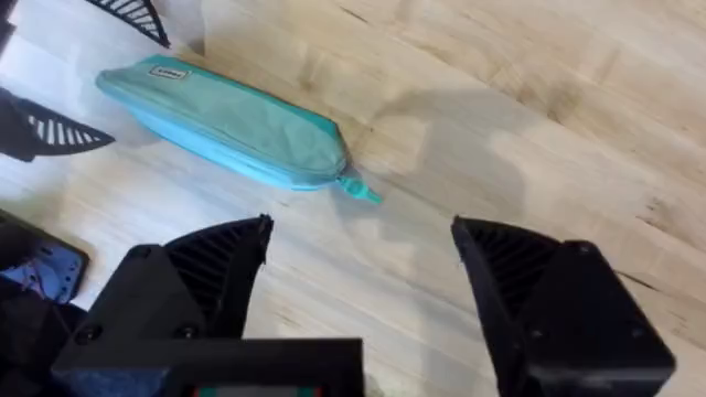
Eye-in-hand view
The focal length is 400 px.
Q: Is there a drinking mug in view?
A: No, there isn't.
Q: Answer this for the image: the point at (212, 90) closer to the camera than the point at (74, 221)?
A: yes
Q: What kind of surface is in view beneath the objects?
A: It is a light-coloured wooden surface with visible grain.
Q: How far does the camera sit from the bag at pixel (231, 121), in millimetres? A rough figure will do. Write numbers in words.
A: three hundred sixty millimetres
Q: From this vantage point, how far off is the point at (446, 340), in millimetres? A rough figure will do. Write numbers in words.
A: four hundred seventy millimetres
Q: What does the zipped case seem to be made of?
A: Fabric
